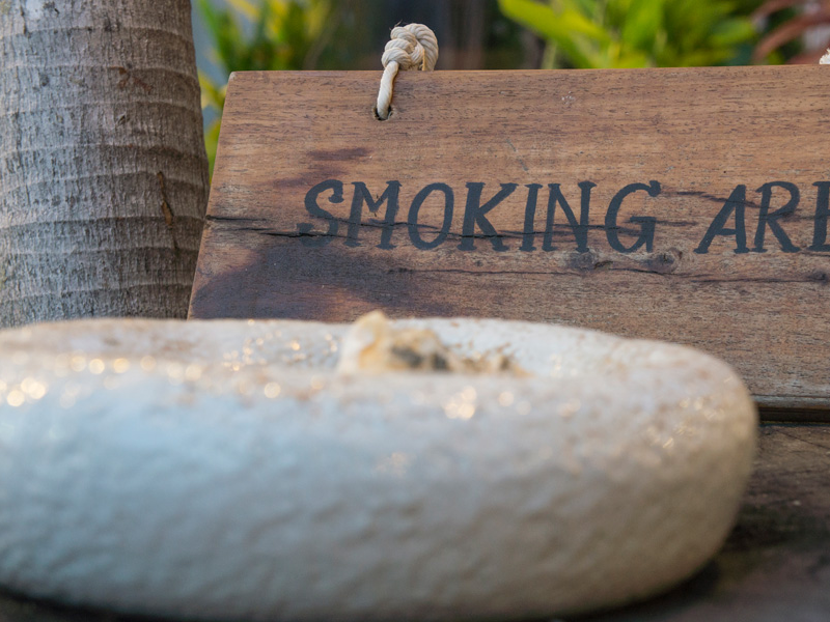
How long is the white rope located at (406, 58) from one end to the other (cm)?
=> Around 4 centimetres
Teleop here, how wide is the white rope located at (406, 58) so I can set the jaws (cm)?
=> Around 2 centimetres
